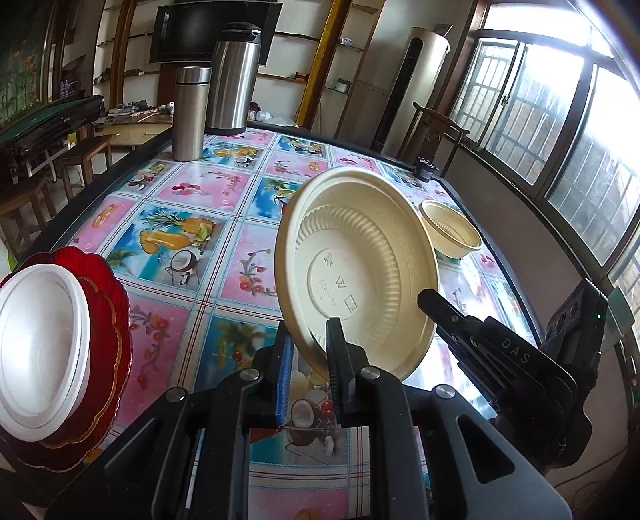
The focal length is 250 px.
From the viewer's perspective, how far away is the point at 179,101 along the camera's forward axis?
0.322 meters

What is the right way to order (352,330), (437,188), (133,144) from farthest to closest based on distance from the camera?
(133,144)
(437,188)
(352,330)

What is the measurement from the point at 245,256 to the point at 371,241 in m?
0.150

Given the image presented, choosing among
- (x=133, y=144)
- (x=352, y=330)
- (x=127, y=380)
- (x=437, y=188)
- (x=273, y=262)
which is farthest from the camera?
(x=133, y=144)

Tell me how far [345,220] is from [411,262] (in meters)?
0.065

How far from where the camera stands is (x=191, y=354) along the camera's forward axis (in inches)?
7.12

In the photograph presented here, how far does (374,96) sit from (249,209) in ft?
7.415

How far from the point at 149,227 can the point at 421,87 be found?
2.227 m

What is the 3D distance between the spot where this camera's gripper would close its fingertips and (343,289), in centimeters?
5.6

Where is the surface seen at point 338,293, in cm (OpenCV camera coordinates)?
(2.2, 2.2, 17.3)

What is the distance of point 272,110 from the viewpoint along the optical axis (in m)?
2.114

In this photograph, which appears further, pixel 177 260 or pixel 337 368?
pixel 177 260

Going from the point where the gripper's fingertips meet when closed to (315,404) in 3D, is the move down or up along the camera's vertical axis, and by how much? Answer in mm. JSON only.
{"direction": "down", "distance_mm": 81}

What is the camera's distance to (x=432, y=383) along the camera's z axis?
0.704 feet

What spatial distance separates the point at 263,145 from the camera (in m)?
0.536

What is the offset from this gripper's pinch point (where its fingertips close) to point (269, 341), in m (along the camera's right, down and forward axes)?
(-0.034, 0.035, 0.081)

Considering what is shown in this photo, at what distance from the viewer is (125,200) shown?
0.932 ft

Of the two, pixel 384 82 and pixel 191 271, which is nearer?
pixel 191 271

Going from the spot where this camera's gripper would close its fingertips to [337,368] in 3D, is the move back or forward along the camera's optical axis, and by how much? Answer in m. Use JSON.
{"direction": "back", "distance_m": 0.047}

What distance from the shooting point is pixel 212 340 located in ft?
0.644

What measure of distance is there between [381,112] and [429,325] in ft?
7.928

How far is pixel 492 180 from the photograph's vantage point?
113.3 cm

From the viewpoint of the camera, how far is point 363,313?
0.184 metres

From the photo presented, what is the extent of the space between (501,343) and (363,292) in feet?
0.364

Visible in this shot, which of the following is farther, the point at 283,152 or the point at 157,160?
the point at 283,152

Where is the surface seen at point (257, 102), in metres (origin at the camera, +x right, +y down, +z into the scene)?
(-0.502, -1.592, 2.047)

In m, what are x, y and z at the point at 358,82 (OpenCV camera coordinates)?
(0.464, -1.650, 1.788)
